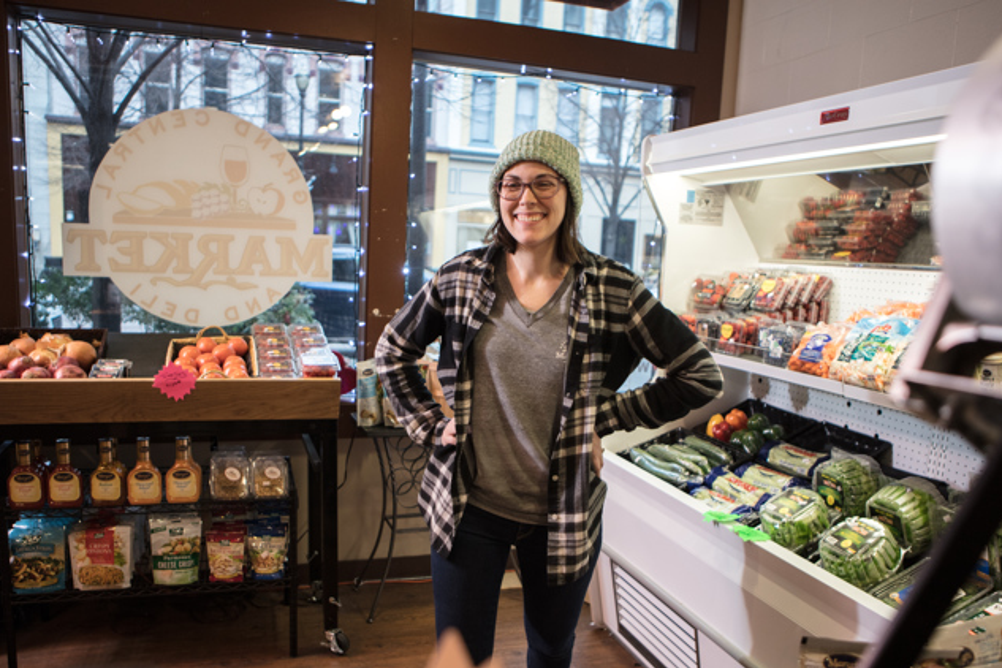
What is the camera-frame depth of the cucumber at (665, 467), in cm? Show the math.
Edges: (629, 450), (696, 485)
Real size across the view ≈ 27.0 cm
Size in the image = √((696 - 629)² + (485 - 450)²) = 76 px
Focal length ≈ 810 px
Depth = focal length × real size / size in the image = 810 × 27.0 / 76 = 287.8 cm
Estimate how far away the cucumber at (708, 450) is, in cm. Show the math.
Edges: (688, 435), (733, 465)
Real size across the view ≈ 19.7 cm
Size in the image = √((733 - 688)² + (465 - 435)²) = 54 px
Depth = focal length × real size / size in the image = 810 × 19.7 / 54 = 295.5 cm
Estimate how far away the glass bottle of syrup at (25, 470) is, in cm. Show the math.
Edges: (24, 441), (26, 508)
Real size across the view ≈ 23.1 cm
Size in the image = √((26 - 24)² + (508 - 441)²) = 67 px
Depth = focal length × real size / size in the image = 810 × 23.1 / 67 = 279.3 cm
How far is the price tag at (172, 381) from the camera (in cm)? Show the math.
Edges: (159, 370), (190, 393)
Real size across the view ≈ 13.0 cm
Size in the image = √((190 - 159)² + (393 - 370)²) = 39 px
Depth = focal length × real size / size in the image = 810 × 13.0 / 39 = 270.0 cm
